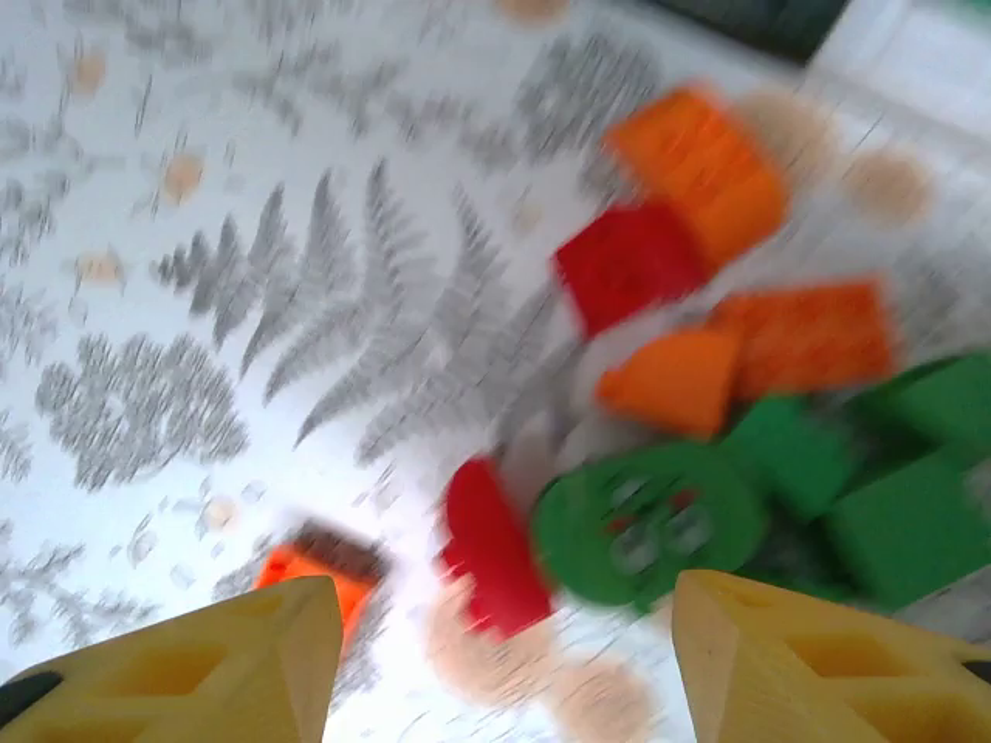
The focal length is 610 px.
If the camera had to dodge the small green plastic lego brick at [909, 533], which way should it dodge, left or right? Left.
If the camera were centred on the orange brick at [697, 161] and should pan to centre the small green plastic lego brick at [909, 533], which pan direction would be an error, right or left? Left.
